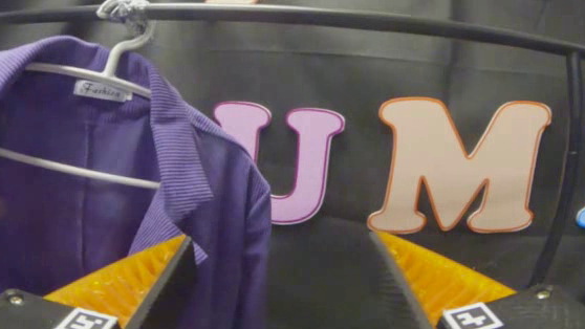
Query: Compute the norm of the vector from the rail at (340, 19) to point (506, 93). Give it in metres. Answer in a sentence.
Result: The 3D distance between the rail at (340, 19) and point (506, 93) comes to 0.47 m.
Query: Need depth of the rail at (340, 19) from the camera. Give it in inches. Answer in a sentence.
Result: The distance from the camera to the rail at (340, 19) is 10 in.
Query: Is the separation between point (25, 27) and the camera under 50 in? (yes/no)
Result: Yes.
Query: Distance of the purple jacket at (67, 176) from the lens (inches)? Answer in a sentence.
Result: The camera is separated from the purple jacket at (67, 176) by 8 in.
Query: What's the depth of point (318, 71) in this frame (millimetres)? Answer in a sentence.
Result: Point (318, 71) appears at a camera distance of 657 mm.
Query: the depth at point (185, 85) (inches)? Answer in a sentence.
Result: The estimated depth of point (185, 85) from the camera is 30 in.
